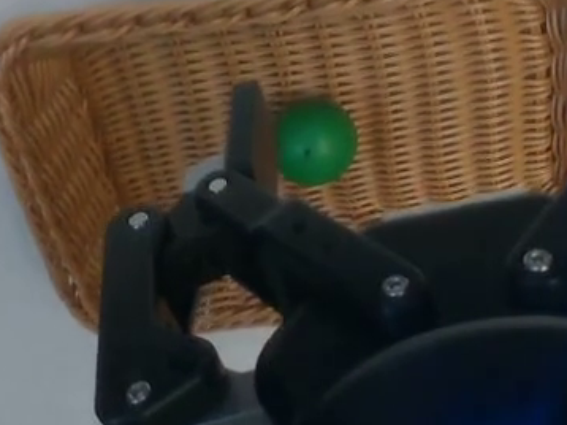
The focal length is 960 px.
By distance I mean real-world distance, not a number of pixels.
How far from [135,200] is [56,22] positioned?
0.141 meters

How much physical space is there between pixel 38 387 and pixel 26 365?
21 mm

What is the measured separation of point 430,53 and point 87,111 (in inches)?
7.02

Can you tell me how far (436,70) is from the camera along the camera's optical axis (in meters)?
0.483

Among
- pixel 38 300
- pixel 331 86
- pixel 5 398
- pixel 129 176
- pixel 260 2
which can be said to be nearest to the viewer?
pixel 260 2

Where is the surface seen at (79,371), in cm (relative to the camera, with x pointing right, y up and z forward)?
(-13.3, -10.4, 63.9)

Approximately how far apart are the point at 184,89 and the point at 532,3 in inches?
7.01

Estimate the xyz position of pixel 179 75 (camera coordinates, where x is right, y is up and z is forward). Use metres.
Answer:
(-0.052, 0.069, 0.488)

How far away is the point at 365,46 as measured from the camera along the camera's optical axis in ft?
1.565

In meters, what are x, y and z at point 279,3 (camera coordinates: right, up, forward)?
(-0.002, 0.089, 0.411)

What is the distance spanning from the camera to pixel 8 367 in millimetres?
637

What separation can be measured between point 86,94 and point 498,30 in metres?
0.210

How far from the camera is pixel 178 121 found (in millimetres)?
505

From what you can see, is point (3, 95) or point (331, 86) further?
point (331, 86)

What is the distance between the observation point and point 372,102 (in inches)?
19.51

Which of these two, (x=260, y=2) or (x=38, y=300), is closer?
(x=260, y=2)

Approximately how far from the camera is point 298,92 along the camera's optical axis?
0.493 metres

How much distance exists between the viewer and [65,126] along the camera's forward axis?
48.6 cm

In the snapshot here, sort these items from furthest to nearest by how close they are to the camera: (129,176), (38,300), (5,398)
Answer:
(5,398), (38,300), (129,176)

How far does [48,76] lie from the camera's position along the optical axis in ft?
1.526

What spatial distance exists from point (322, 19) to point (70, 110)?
13.5cm

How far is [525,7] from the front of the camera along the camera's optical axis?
46.4 cm

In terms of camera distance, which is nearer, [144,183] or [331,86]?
[331,86]
